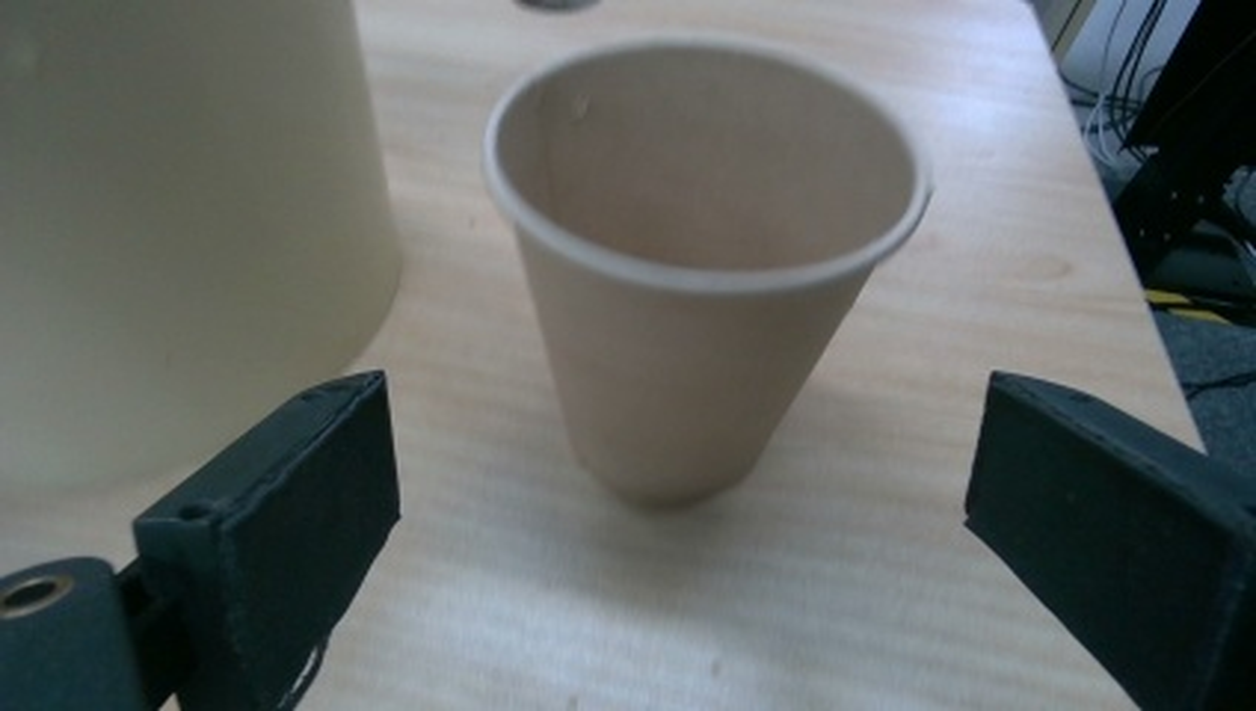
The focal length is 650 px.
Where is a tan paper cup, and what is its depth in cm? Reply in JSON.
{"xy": [709, 182], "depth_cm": 15.3}
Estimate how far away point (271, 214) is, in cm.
14.2
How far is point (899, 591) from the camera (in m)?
0.14
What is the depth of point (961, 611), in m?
0.14
